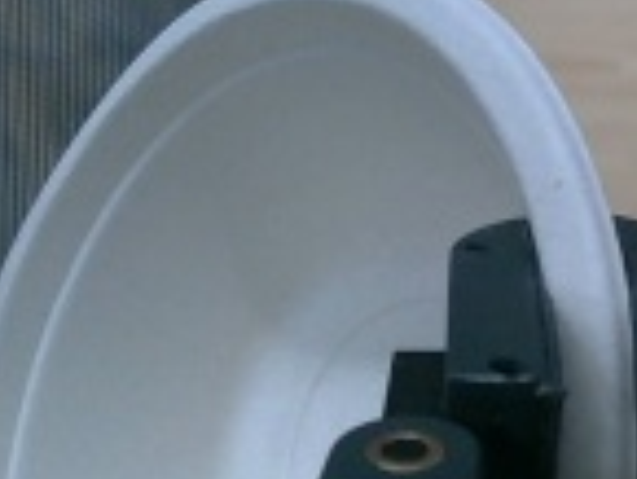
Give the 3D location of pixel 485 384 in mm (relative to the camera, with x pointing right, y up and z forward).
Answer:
(13, -12, 75)

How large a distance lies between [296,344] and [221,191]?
0.114ft

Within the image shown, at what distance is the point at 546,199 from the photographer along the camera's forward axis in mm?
93

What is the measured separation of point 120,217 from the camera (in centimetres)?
20.6

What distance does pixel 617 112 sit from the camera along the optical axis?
32.2cm

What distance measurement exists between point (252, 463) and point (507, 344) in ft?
0.413

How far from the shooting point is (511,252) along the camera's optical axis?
0.099 meters

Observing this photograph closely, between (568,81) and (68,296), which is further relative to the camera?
(568,81)

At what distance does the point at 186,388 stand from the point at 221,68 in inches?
2.59

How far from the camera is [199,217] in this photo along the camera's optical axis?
20.3 cm

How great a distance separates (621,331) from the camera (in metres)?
0.085

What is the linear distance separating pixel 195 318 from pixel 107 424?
0.027 meters

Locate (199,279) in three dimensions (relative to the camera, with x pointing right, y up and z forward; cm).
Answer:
(-2.3, -0.8, 20.5)

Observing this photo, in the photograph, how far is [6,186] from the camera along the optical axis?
34.5 centimetres

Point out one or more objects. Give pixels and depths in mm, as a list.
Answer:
- white bowl (261,371): 202 mm

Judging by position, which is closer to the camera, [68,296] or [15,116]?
[68,296]

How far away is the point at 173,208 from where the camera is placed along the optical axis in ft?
0.669
